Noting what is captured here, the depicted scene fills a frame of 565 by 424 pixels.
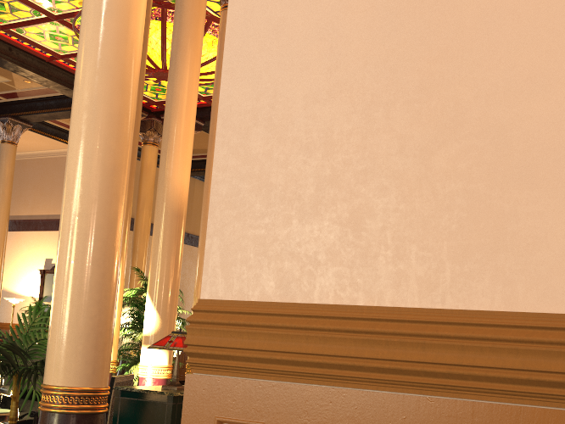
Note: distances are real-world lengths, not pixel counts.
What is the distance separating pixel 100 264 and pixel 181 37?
16.8 ft

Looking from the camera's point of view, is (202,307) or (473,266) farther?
(202,307)

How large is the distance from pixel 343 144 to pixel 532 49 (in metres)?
0.50

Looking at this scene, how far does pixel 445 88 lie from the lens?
177cm

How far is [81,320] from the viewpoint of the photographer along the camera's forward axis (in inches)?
164

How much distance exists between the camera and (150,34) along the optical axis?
39.5 ft

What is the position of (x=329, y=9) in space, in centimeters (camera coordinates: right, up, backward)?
(12, 51, -199)

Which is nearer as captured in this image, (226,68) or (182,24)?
(226,68)

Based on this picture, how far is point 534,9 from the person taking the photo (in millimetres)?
1693

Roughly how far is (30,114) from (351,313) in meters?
16.8

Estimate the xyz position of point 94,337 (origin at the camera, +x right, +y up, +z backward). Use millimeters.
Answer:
(-1031, -703, -4185)

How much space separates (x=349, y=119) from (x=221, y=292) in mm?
559

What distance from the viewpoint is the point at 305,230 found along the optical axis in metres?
1.89

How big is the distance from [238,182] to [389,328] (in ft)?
2.00

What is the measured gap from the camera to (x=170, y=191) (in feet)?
28.1

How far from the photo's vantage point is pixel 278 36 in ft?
6.75

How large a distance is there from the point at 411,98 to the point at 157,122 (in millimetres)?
15145

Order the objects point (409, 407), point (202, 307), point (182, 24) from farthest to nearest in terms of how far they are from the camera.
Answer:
point (182, 24)
point (202, 307)
point (409, 407)

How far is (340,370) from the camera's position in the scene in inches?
68.7

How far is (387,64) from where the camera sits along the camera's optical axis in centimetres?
187

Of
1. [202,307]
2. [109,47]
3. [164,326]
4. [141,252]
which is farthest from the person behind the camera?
[141,252]

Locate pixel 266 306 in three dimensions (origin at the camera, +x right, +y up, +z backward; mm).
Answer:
(-36, -243, -1896)

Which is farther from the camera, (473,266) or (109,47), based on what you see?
(109,47)
